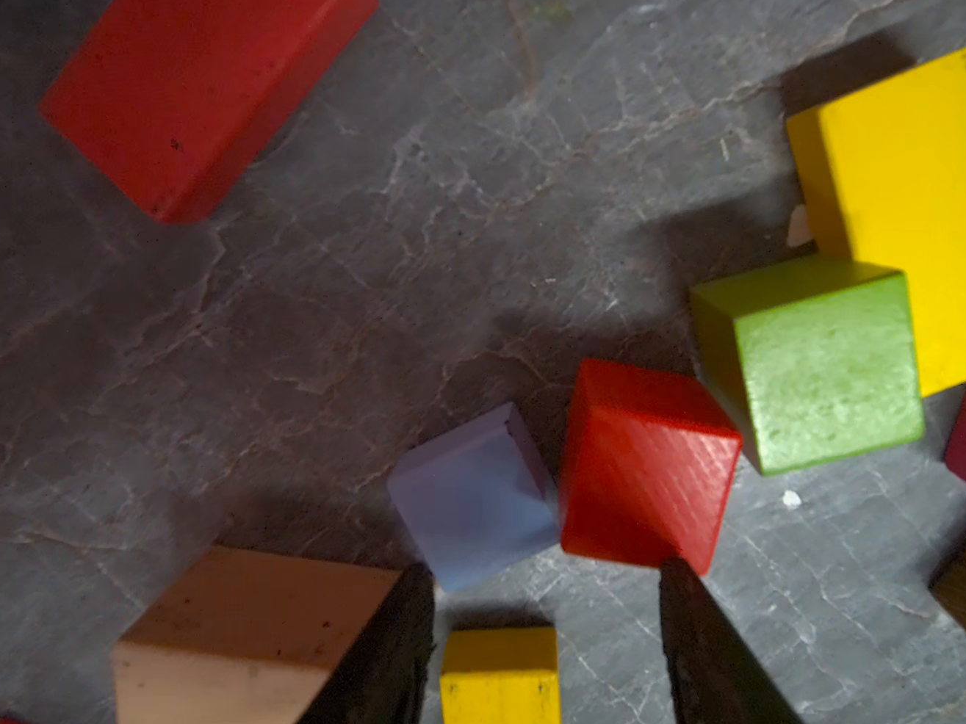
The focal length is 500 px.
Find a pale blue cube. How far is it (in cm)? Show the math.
Position in the image: (474, 498)
Edges: (444, 433), (510, 565)
Span in the image = sqrt((510 - 444)^2 + (565 - 433)^2) = 148 px
Actual span ≈ 3.1 cm
Depth = focal length * actual span / span in the image = 500 * 3.1 / 148 = 10.5 cm
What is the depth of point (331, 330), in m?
0.117
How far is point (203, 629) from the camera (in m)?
0.104
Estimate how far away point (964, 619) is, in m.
0.118
